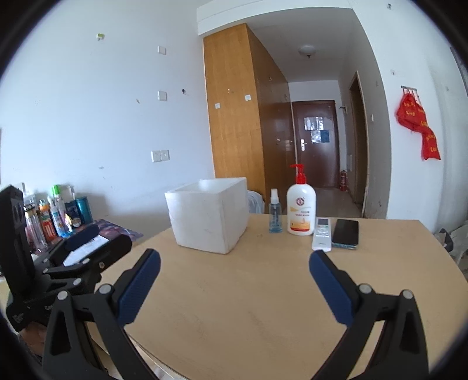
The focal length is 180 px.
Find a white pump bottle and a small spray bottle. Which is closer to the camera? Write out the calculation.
White pump bottle: at (301, 209), depth ~ 45.7 cm
Small spray bottle: at (274, 215), depth ~ 51.0 cm
Depths: 45.7 < 51.0
Closer to the camera: white pump bottle
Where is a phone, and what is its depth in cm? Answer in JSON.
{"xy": [346, 233], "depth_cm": 42.4}
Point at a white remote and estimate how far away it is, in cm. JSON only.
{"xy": [322, 234], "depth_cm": 42.9}
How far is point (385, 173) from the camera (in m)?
1.28
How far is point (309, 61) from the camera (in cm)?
226.4
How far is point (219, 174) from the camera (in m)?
2.04
